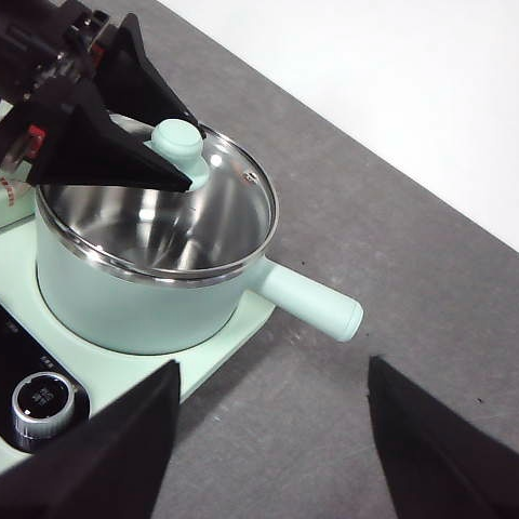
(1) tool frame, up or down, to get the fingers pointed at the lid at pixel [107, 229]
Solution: down
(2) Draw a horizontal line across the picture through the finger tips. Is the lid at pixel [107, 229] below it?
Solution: no
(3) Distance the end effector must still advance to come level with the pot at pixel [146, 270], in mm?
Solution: 151
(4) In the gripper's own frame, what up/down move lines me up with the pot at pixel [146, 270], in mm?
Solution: down by 35
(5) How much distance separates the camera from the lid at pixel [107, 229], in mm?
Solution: 364
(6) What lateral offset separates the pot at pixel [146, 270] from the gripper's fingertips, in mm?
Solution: left by 72
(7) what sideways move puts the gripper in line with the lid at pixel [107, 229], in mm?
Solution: left by 124
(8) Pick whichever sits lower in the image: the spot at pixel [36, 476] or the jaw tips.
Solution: the spot at pixel [36, 476]
